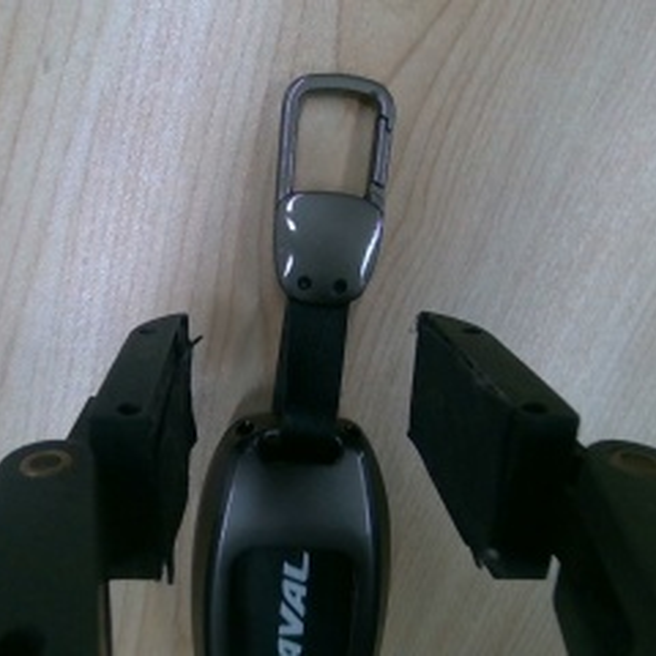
Q: Would a 1 cm slot accommodate the metal carabiner clip widthwise?
a) No
b) Yes
A: a) No
Q: please estimate depth for the metal carabiner clip
a) 7 cm
b) 11 cm
A: b) 11 cm
Q: Give me the longest visible dimension of the metal carabiner clip.
a) 4 cm
b) 2 cm
A: a) 4 cm
Q: Find the depth of the key fob @ (291, 569).
a) 12 cm
b) 24 cm
c) 6 cm
A: a) 12 cm
